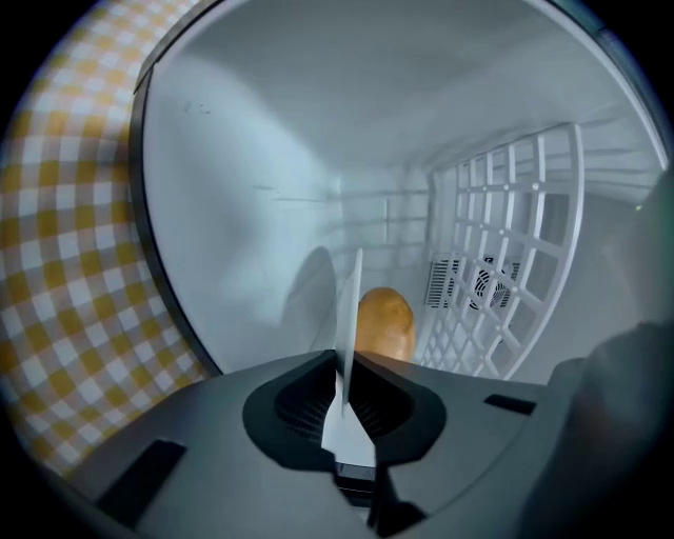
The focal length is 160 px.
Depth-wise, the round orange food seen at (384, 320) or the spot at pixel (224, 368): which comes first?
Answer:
The spot at pixel (224, 368)
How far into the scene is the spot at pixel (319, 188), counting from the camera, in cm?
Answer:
15.1 centimetres
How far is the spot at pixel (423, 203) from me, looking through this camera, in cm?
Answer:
19.9 centimetres
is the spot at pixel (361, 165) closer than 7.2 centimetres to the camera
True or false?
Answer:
False
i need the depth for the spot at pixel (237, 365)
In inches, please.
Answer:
2.5 inches
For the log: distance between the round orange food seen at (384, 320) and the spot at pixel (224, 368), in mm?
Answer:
119 millimetres
